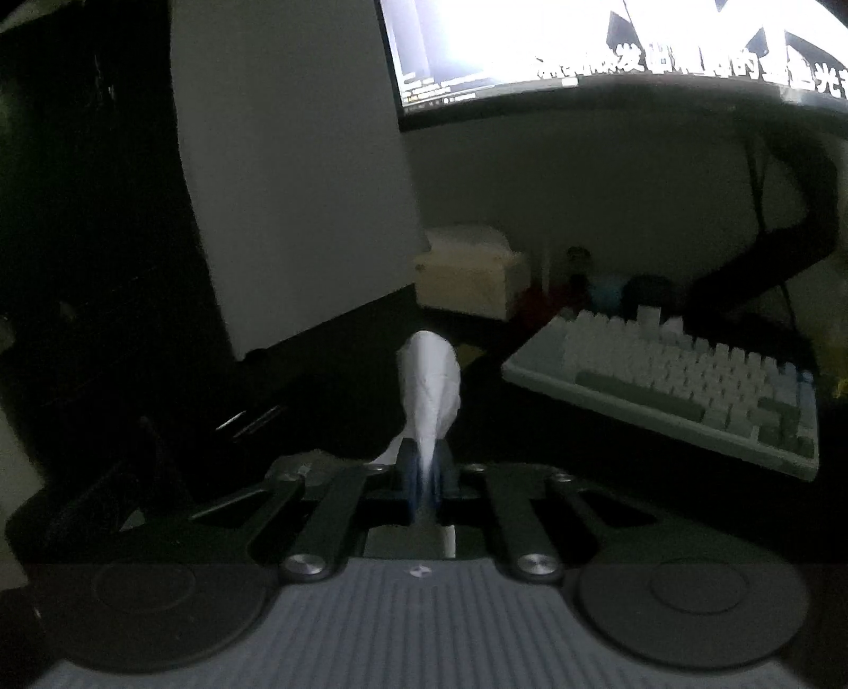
The beige box seen at [478, 283] — real length, in millimeters? approximately 156 millimetres
Estimate how far the white keyboard seen at [720, 398] lies from the beige box seen at [478, 283] in the physical scene. I need it in millimeters. approximately 319 millimetres
Is the white keyboard seen at [720, 398] or is the beige box seen at [478, 283] the farther one from the camera? the beige box
Can you estimate how wide the beige box seen at [478, 283] actually is, in millimeters? approximately 82 millimetres
